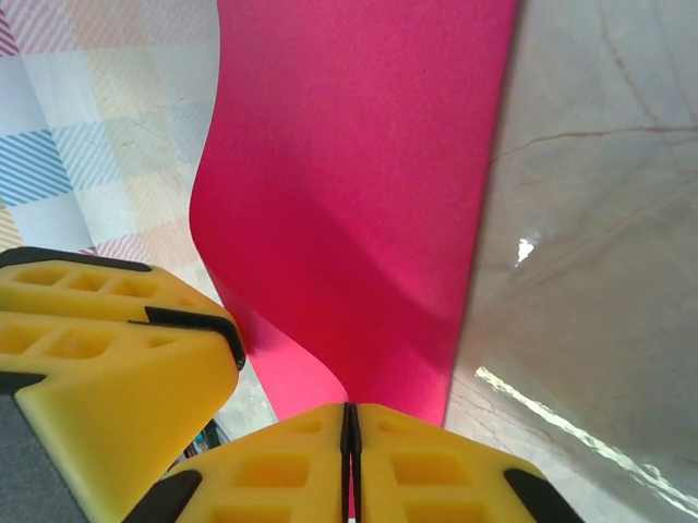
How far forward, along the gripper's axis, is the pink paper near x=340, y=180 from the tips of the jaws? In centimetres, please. around 3.4 centimeters
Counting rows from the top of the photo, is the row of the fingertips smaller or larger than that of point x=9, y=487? smaller
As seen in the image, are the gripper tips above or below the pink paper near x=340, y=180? below
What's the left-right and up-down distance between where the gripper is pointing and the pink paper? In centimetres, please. left by 0.2 centimeters, then up by 4.5 centimeters
